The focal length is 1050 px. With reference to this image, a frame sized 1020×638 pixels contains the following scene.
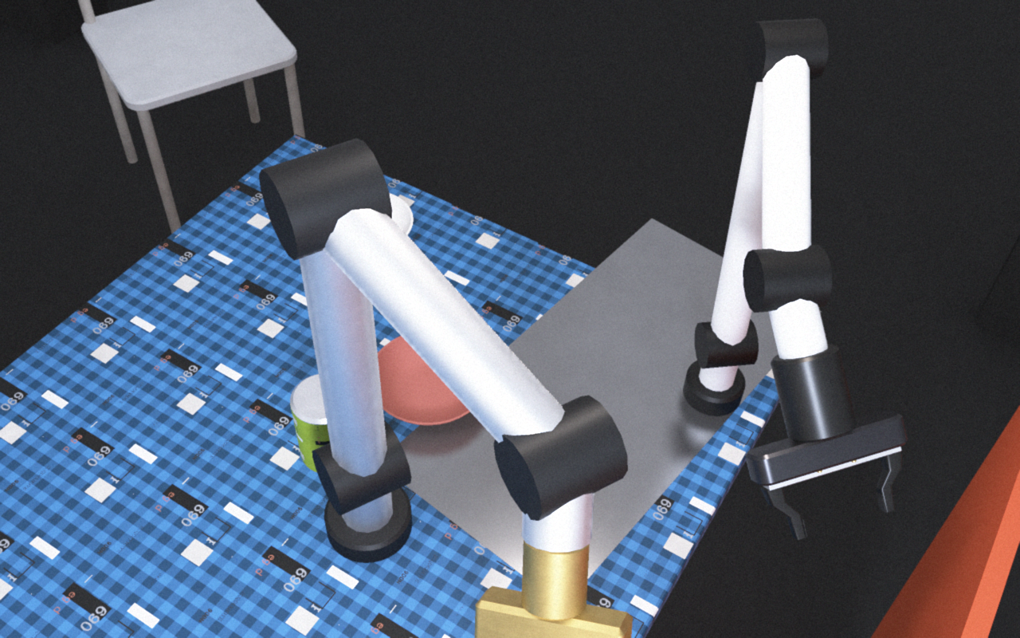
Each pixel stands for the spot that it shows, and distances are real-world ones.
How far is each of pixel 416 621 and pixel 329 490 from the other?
0.174 metres

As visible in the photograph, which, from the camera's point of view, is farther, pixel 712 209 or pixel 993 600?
pixel 712 209

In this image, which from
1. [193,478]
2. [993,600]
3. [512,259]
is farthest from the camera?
[512,259]

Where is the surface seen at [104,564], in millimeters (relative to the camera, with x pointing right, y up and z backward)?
(-456, -276, -1180)

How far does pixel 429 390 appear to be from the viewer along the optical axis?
1353mm

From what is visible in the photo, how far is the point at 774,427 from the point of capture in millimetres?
2473

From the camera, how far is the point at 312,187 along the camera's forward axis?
0.805m

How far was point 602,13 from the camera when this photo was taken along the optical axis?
11.956 ft

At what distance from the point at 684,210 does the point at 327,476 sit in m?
2.051

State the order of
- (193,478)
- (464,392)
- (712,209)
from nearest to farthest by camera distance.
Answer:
(464,392) < (193,478) < (712,209)

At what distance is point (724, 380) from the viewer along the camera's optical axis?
51.52 inches

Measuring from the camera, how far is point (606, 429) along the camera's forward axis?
0.833 metres

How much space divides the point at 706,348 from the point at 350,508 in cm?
46.6

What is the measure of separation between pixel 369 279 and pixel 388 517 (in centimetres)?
44.1

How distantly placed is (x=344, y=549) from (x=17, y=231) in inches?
81.95

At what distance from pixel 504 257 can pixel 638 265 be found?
194mm

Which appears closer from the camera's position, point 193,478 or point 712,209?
point 193,478

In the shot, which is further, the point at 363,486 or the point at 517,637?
the point at 363,486

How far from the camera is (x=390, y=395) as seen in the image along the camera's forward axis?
4.391 feet

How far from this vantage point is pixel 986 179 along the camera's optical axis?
3101mm

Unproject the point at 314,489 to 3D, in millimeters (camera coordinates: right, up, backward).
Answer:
(-234, -203, -1254)

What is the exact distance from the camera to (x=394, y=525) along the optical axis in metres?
1.184

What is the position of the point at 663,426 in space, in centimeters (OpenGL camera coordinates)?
(19.4, -13.6, -133.0)
